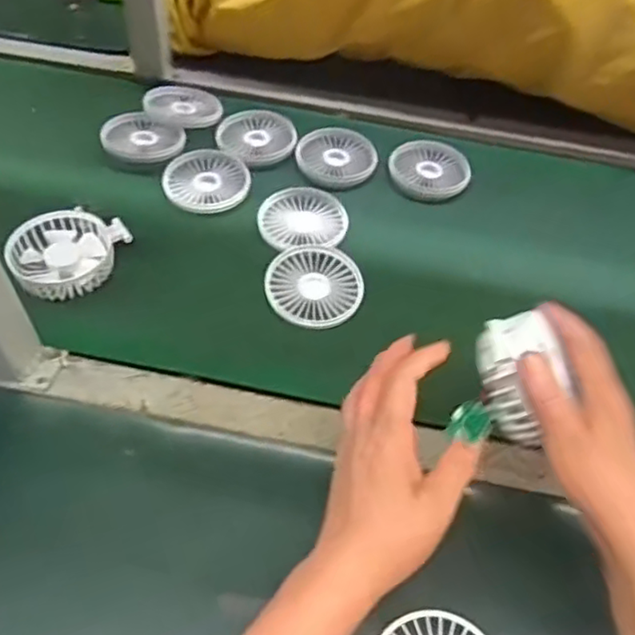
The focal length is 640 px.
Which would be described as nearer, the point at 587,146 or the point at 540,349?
the point at 540,349

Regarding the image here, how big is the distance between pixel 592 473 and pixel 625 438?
0.03 metres

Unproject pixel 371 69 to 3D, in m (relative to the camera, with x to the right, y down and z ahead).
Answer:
(0.067, -0.308, 0.801)

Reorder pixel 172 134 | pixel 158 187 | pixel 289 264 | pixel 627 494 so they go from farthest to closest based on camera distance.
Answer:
pixel 172 134, pixel 158 187, pixel 289 264, pixel 627 494

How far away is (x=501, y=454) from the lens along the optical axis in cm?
48.8

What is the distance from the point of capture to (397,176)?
2.308ft

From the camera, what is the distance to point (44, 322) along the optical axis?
0.56 m

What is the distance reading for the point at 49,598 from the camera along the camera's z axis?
47.0 cm

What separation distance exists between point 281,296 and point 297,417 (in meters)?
0.13

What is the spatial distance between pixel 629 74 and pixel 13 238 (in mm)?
647

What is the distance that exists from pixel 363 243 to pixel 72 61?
0.44 m

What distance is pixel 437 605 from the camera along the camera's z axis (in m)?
0.42

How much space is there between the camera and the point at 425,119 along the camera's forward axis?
775 millimetres

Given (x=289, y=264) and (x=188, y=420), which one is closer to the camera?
(x=188, y=420)

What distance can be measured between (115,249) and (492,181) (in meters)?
0.41

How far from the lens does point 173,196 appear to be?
2.146ft

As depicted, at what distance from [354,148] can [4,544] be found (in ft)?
1.68

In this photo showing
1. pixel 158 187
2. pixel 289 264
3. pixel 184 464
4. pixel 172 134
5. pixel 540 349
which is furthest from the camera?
pixel 172 134

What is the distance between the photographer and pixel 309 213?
0.65 m

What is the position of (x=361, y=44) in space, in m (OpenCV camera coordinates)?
(0.052, -0.320, 0.754)

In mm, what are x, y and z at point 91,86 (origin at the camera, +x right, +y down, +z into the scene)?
(-269, -274, 766)

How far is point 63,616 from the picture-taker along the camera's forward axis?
471 millimetres

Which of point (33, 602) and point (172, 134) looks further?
point (172, 134)
